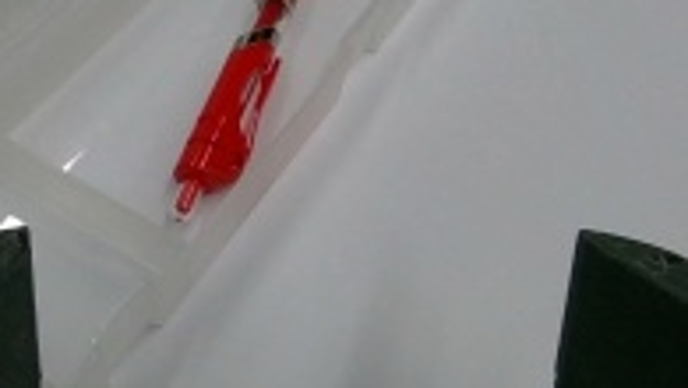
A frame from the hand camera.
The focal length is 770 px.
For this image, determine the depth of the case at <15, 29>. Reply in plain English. Relative to the camera, the case at <15, 29> sits at a depth of 220 mm.
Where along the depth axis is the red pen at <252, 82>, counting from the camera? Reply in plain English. The distance from the camera to the red pen at <252, 82> is 212 mm.
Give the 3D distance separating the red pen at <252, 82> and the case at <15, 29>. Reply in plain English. Taking depth into account, the red pen at <252, 82> and the case at <15, 29> are 75 mm apart.
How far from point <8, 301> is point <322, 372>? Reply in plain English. Taking depth into account, point <322, 372> and point <8, 301> are 101 mm apart.
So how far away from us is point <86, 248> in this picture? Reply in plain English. Looking through the camera, point <86, 248> is about 184 mm away.
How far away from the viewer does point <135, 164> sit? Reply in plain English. Along the camera's viewing axis, point <135, 164> is 201 mm out.
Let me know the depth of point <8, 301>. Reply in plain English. Point <8, 301> is at a depth of 84 mm.
